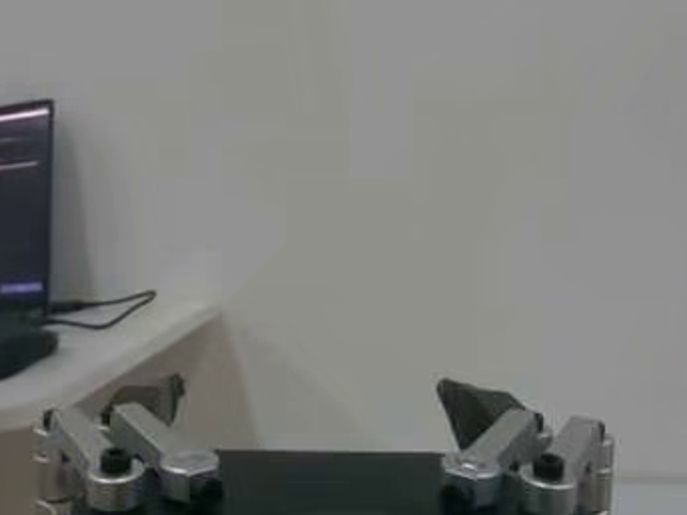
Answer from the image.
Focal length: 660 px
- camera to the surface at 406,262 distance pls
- 70.6 centimeters.
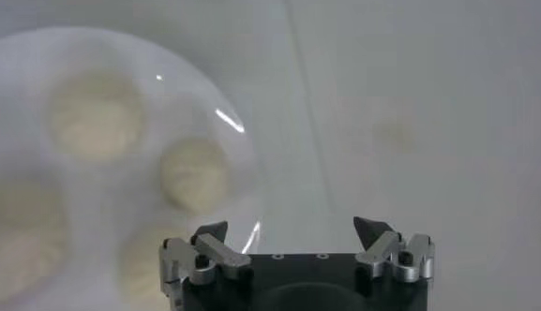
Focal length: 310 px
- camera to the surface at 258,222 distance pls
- 39.8 centimeters.
